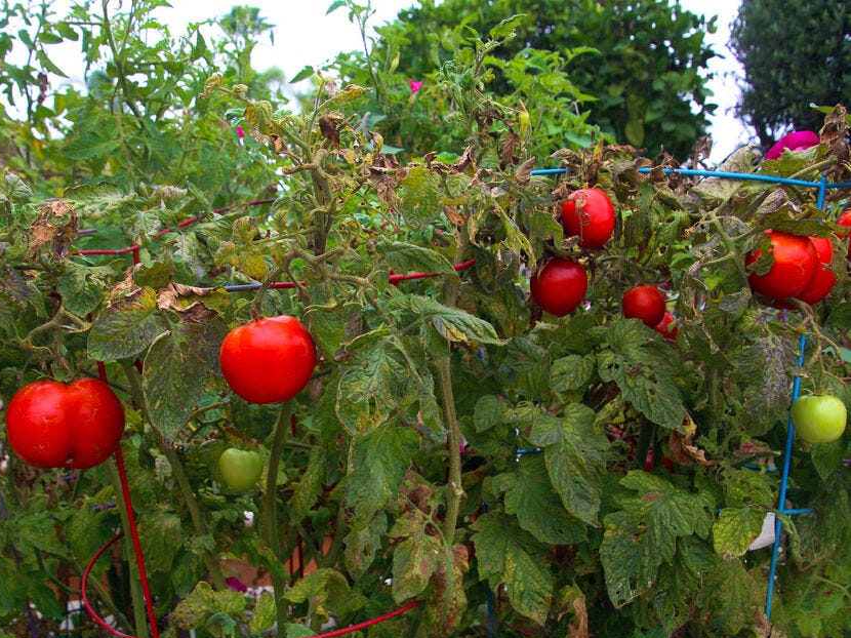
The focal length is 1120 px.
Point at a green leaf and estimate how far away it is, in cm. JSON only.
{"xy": [647, 532], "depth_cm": 95.7}
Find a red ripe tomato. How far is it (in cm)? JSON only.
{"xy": [65, 423], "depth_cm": 84.2}
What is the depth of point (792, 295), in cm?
94.6
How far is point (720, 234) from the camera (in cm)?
93.0
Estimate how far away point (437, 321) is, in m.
0.836
